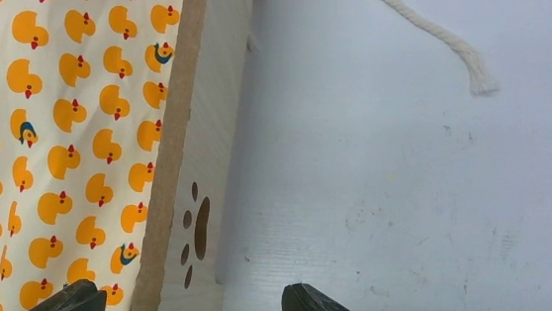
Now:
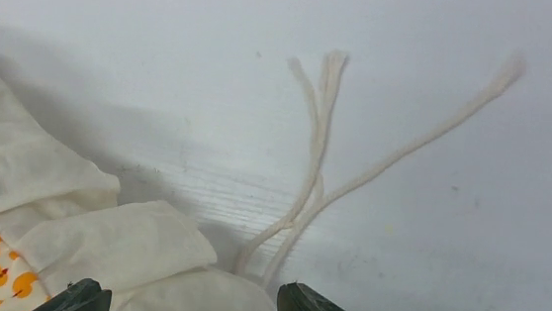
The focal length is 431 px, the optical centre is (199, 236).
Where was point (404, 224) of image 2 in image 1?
[403, 171]
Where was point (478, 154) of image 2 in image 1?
[461, 92]
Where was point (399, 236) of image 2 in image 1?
[401, 183]
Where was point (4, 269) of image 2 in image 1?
moved
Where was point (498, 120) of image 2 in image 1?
[473, 58]
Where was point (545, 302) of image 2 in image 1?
out of view
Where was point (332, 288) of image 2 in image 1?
[344, 247]
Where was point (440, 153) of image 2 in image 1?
[425, 97]
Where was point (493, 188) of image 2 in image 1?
[483, 122]
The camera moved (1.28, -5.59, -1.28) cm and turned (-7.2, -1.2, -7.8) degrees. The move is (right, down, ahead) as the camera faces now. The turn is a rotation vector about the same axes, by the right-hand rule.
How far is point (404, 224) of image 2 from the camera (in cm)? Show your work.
Match in image 1: (403, 171)
Lens distortion: small
With the camera's turn undone = (403, 171) rotated by (7.2, 1.2, 7.8) degrees = (430, 144)
Shift in y = 144 - 224 = -80 px
Pixels from centre = 144 - 236 = -92 px
Depth = (focal length * move down - pixels from centre * move ahead) / shift = (431 * (-5.59) - (-92) * (-1.28)) / (-80) = (-2409.29 - 117.76) / (-80) = -2527.05 / (-80) = 31.6 cm
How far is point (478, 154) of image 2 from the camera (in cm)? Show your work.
Match in image 1: (461, 92)
Lens distortion: small
With the camera's turn undone = (461, 92) rotated by (7.2, 1.2, 7.8) degrees = (508, 67)
Shift in y = 67 - 154 = -87 px
Pixels from centre = 67 - 236 = -169 px
Depth = (focal length * move down - pixels from centre * move ahead) / shift = (431 * (-5.59) - (-169) * (-1.28)) / (-87) = (-2409.29 - 216.32) / (-87) = -2625.61 / (-87) = 30.2 cm
